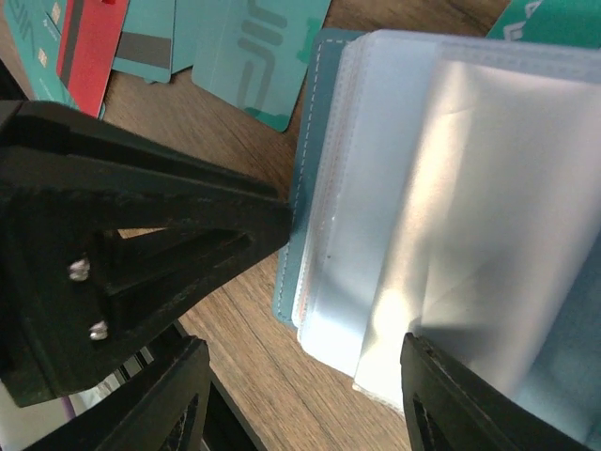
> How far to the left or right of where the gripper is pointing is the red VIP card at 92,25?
11.4 centimetres to the left
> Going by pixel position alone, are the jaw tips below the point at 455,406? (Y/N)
N
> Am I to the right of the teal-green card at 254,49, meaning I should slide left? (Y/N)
Y
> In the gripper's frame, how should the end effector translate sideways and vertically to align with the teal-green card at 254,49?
1.9 centimetres to the left; 7.3 centimetres up
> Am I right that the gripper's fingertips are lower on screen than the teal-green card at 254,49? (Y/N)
Y
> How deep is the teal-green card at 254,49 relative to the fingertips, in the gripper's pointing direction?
7.6 centimetres
